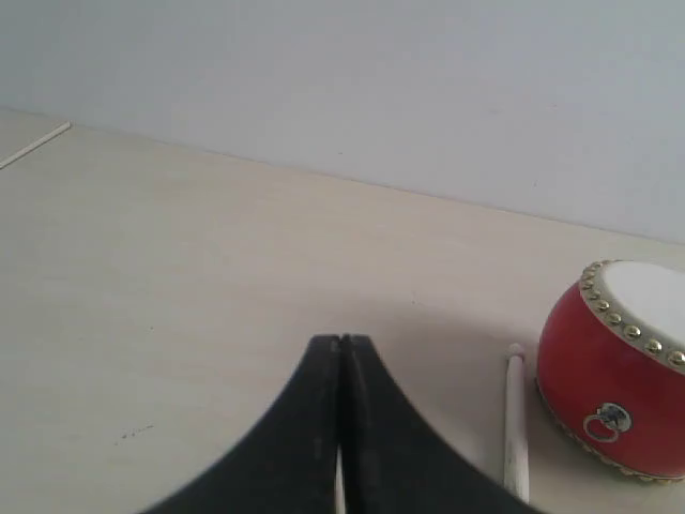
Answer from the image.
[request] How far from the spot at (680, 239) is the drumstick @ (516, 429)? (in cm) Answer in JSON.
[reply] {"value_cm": 47.8}
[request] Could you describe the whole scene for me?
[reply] A red drum with a white top and gold-coloured studs sits at the right of a pale, wood-like surface, with a light-coloured stick beside it. Another thin pale stick lies far off at the left, near a plain light wall. The dark gripper pokes in from the bottom of the view.
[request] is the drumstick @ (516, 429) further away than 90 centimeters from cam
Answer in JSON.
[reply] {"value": false}
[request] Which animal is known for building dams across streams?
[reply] The beaver
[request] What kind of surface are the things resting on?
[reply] A pale, wood-like surface
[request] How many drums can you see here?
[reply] One
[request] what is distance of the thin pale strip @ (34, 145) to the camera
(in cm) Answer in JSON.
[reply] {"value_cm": 61.4}
